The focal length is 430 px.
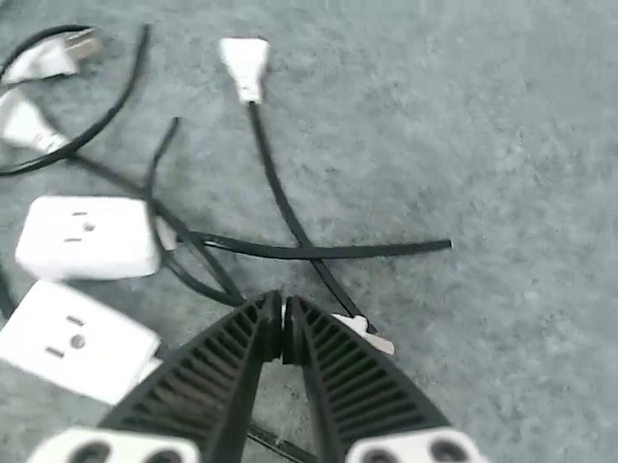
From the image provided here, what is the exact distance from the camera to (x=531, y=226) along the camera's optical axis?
0.755ft

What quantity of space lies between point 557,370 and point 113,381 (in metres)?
0.192

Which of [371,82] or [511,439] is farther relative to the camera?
[371,82]

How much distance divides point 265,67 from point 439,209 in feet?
0.400

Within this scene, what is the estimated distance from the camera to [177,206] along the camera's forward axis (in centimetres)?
20.3

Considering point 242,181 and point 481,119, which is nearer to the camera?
point 242,181

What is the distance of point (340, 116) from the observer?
0.773ft

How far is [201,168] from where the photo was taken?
21.2 cm

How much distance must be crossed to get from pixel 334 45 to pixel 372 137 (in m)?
0.063

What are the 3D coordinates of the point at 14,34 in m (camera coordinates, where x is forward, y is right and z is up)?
(0.222, -0.156, 0.102)

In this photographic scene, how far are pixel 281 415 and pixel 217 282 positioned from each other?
6.3 cm

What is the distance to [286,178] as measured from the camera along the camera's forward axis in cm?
21.7

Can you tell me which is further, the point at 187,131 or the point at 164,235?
the point at 187,131

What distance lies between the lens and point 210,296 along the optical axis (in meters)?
0.184

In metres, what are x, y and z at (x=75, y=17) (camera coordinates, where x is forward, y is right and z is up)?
(0.231, -0.129, 0.114)

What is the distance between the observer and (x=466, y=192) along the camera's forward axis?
0.231 meters

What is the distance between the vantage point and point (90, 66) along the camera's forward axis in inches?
8.74

